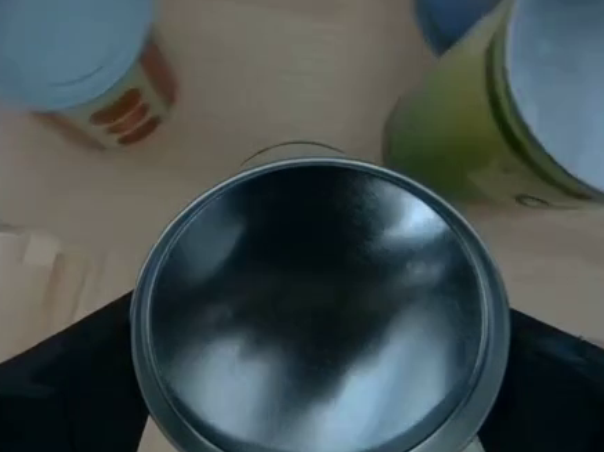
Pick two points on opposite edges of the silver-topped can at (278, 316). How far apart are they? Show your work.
Physical size ≈ 6.7 cm
Edge pixels: (130, 316), (509, 316)
Apparent size = 509 - 130 = 379 px
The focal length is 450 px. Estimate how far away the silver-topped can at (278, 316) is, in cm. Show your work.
Depth = focal length * physical size / apparent size = 450 * 6.7 / 379 = 8.0 cm
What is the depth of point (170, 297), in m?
0.080
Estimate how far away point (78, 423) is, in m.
0.063
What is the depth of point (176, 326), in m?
0.080
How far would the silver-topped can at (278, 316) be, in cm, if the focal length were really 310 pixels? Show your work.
Depth = focal length * physical size / apparent size = 310 * 6.7 / 379 = 5.5 cm
